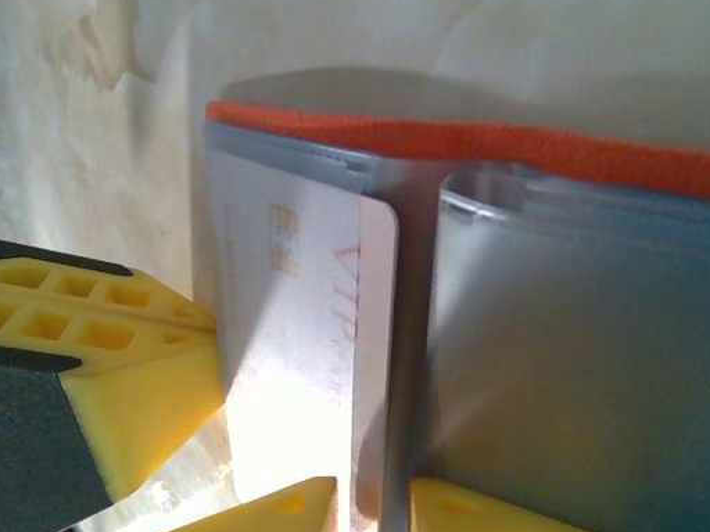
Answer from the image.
closer: the point at [351, 496] or the point at [154, 182]: The point at [351, 496]
distance the point at [373, 13] to the point at [36, 122]: 0.179 m
depth of the point at [171, 345]: 0.122 m
camera-to-point at [333, 137] distance: 0.086 m
